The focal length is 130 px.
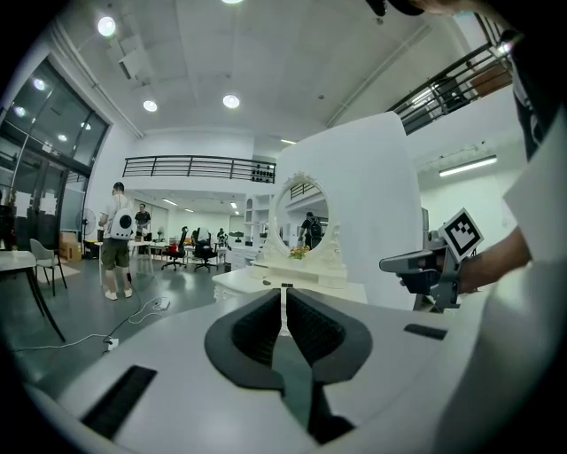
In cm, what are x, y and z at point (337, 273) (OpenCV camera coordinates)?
(35.5, 31.2, 79.7)

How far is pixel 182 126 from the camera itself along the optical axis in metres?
3.490

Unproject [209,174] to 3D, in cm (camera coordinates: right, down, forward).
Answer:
(-244.0, -170.0, 399.0)

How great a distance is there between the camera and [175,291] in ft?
5.870

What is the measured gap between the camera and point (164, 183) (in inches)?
136.31

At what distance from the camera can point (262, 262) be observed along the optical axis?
1.054 metres

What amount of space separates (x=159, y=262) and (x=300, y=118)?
6599 millimetres

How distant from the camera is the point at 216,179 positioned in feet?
13.303

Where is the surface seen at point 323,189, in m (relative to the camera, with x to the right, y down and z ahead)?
(0.302, -0.264, 0.943)

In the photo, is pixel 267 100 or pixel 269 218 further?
pixel 267 100

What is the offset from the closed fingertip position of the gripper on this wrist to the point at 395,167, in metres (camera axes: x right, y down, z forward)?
(0.810, -0.474, 0.647)

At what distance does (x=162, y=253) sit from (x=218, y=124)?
456.7 centimetres

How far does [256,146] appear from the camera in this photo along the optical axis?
493.6cm

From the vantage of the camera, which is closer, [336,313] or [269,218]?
[336,313]

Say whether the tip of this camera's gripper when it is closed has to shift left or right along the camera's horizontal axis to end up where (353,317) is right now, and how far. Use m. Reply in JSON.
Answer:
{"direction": "right", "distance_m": 0.031}

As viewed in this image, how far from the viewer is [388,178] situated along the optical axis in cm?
81.4

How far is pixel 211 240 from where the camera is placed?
3570mm

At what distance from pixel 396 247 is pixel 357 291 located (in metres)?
0.383

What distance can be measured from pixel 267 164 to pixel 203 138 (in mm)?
2599

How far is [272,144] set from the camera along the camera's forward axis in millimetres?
5105

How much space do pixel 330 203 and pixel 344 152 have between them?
0.834 m

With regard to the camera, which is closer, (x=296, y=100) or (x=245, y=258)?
(x=245, y=258)

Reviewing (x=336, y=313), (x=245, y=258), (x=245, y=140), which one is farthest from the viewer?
(x=245, y=140)

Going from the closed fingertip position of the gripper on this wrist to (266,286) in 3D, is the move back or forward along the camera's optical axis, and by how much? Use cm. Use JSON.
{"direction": "forward", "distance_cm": 64.9}

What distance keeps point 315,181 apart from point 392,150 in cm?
66.2

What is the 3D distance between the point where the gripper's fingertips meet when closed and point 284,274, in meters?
0.920

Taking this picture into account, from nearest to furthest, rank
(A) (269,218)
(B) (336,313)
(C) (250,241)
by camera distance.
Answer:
(B) (336,313)
(A) (269,218)
(C) (250,241)
